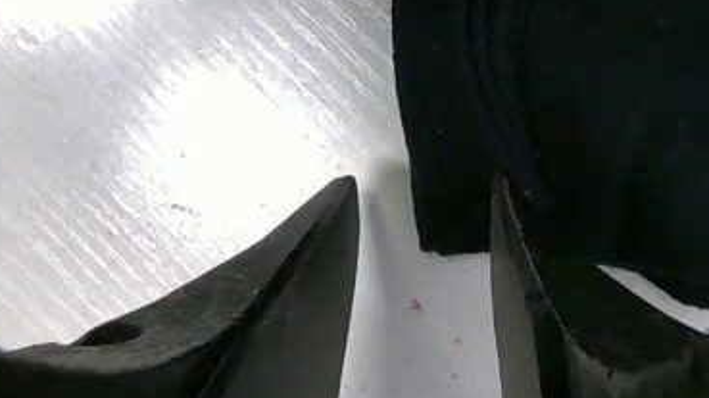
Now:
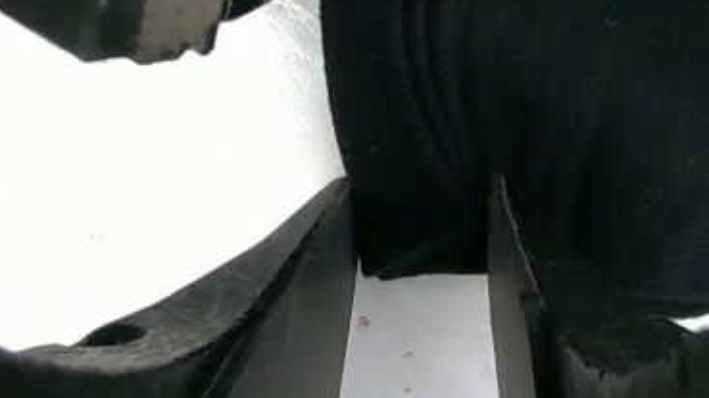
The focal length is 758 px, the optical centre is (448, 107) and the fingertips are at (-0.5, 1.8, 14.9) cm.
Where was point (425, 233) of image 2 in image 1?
[474, 214]
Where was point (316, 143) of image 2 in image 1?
[382, 127]
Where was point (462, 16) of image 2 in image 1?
[521, 12]
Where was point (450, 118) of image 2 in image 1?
[507, 104]
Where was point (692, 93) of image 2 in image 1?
out of view
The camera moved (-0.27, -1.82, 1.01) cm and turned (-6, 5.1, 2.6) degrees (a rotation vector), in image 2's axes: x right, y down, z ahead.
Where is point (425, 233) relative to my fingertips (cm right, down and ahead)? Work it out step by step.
Same point in image 1: (474, 214)
Lens distortion: small
Corrected for the turn = (474, 214) rotated by (6, -5.1, -2.6) degrees = (410, 134)
Disparity in y = 134 - 233 = -99 px
Pixels from centre = 134 - 107 = 27 px
Depth = (focal length * move down - pixels from centre * move ahead) / disparity = (758 * (-1.82) - 27 * 1.01) / (-99) = (-1379.56 - 27.27) / (-99) = -1406.83 / (-99) = 14.2 cm
Right of the camera = (x - centre x) * depth / focal length = (425 - 448) * 14.2 / 758 = -0.4 cm
Down from the camera = (y - centre y) * depth / focal length = (233 - 107) * 14.2 / 758 = 2.4 cm
From the fingertips = (right, down, depth) - fingertips = (-0.4, 2.4, 14.2) - (-0.5, 1.8, 14.9) = (0.1, 0.6, -0.7) cm
Is that point where the fingertips would close? yes
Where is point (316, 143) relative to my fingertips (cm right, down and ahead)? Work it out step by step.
Same point in image 1: (382, 127)
Lens distortion: small
Corrected for the turn = (382, 127) rotated by (6, -5.1, -2.6) degrees = (312, 52)
Disparity in y = 52 - 143 = -91 px
Pixels from centre = 52 - 107 = -55 px
Depth = (focal length * move down - pixels from centre * move ahead) / disparity = (758 * (-1.82) - (-55) * 1.01) / (-91) = (-1379.56 - (-55.55)) / (-91) = -1324.01 / (-91) = 14.5 cm
Right of the camera = (x - centre x) * depth / focal length = (316 - 448) * 14.5 / 758 = -2.5 cm
Down from the camera = (y - centre y) * depth / focal length = (143 - 107) * 14.5 / 758 = 0.7 cm
From the fingertips = (right, down, depth) - fingertips = (-2.5, 0.7, 14.5) - (-0.5, 1.8, 14.9) = (-2.0, -1.1, -0.4) cm
Is that point where the fingertips would close? maybe
